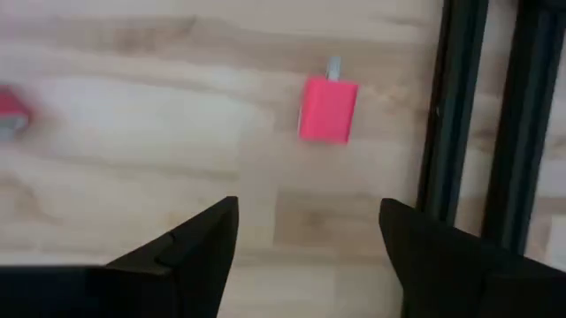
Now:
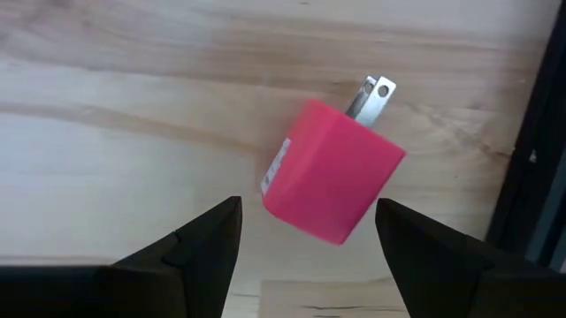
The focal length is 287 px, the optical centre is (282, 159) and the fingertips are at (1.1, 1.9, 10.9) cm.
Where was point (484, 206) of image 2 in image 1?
[417, 145]
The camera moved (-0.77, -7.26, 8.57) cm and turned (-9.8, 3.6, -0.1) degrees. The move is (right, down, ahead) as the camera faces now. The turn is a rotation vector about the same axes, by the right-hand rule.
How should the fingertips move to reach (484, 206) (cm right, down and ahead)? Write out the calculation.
In image 1: (417, 145)
Lens distortion: small
Corrected for the turn = (417, 145) rotated by (9.8, -3.6, 0.1) degrees = (398, 96)
Disparity in y = 96 − 206 = -110 px
Pixels from centre = 96 − 159 = -63 px
Depth = (focal length × move down − pixels from centre × move ahead) ÷ disparity = (287 × (-7.26) − (-63) × 8.57) ÷ (-110) = (-2083.62 − (-539.91)) ÷ (-110) = -1543.71 ÷ (-110) = 14.0 cm
Right of the camera = (x − centre x) × depth ÷ focal length = (484 − 282) × 14.0 ÷ 287 = 9.9 cm
Down from the camera = (y − centre y) × depth ÷ focal length = (206 − 159) × 14.0 ÷ 287 = 2.3 cm
Offset = (right, down, depth) − fingertips = (9.9, 2.3, 14.0) − (1.1, 1.9, 10.9) = (8.8, 0.4, 3.1) cm
Would closing now pinch that exact spot? no
